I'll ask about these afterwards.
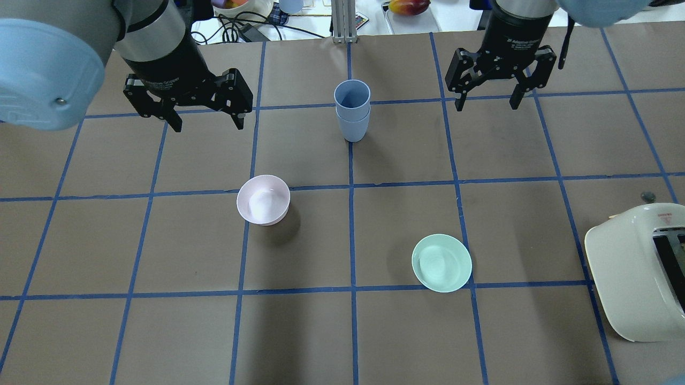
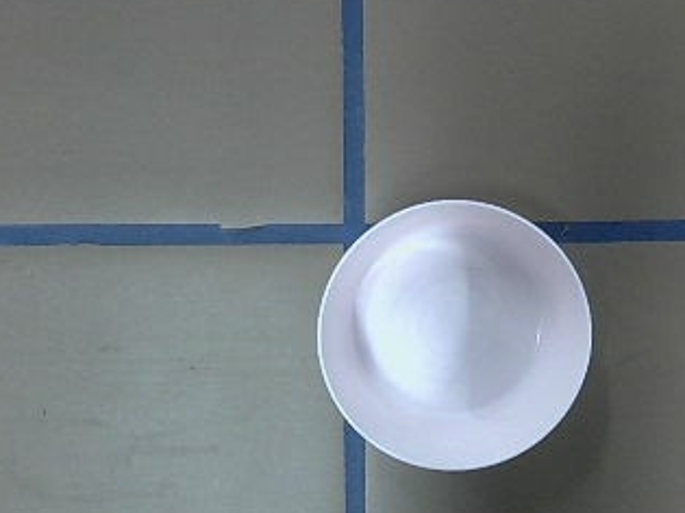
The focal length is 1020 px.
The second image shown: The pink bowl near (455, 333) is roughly 11.9 centimeters across.
